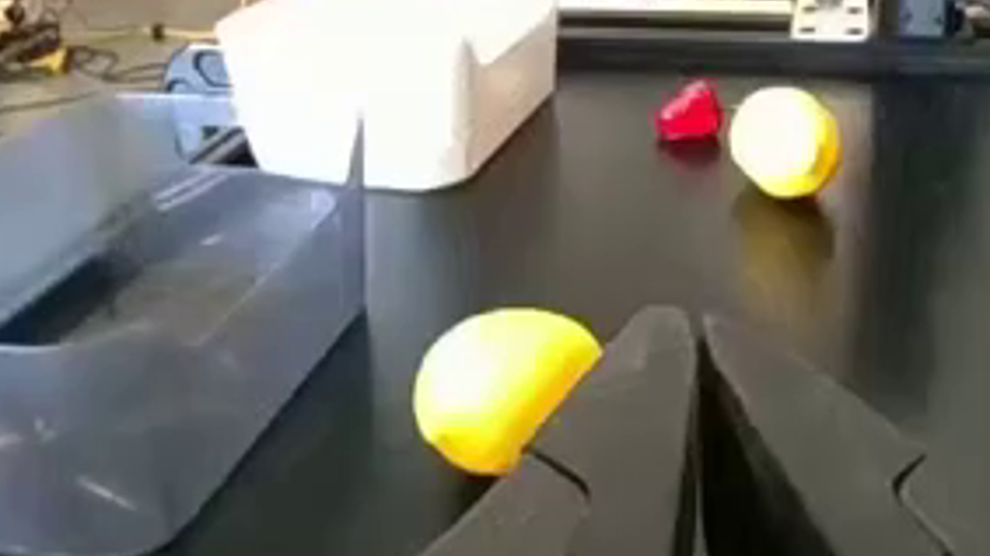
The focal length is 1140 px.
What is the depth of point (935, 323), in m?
0.436
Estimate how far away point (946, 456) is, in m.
0.361
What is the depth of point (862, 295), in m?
0.459
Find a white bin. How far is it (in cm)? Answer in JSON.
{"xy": [407, 43], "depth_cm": 54.3}
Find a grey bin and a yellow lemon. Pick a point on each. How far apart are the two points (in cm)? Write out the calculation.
Grey bin: at (96, 407), depth ≈ 30.6 cm
Yellow lemon: at (508, 358), depth ≈ 34.4 cm
Difference in the image plane ≈ 10.9 cm
Depth difference = 34.4 − 30.6 = 3.8 cm
Straight-line distance = √(difference in the image plane² + depth difference²) = √(10.9² + 3.8²) = 11.5 cm
